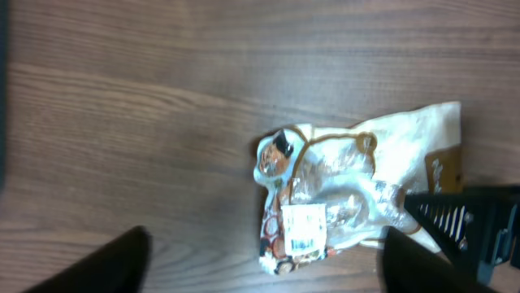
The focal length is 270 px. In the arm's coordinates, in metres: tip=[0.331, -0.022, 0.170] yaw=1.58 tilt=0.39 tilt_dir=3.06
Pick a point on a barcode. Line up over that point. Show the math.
Barcode: pixel (301, 244)
Going straight down, the gripper lands at: (253, 171)
Gap right in the picture ≈ 0.046 m
Gap up in the picture ≈ -0.068 m
Picture right, in the arm's axes = (cos(yaw), sin(yaw)) = (cos(1.58), sin(1.58)) = (-0.009, 1.000)
Picture up, in the arm's axes = (-sin(yaw), cos(yaw)) = (-1.000, -0.009)
Move = gap right × picture right + gap up × picture up = 0.046 × (-0.009, 1.000) + (-0.068) × (-1.000, -0.009) = (0.068, 0.047) m
Goal = tip + move = (0.331, -0.022) + (0.068, 0.047) = (0.399, 0.025) m
Distance to move = √(0.068² + 0.047²) = 0.083 m
Lined up already (within 0.02 m)? 0.083 ≥ 0.02, so no
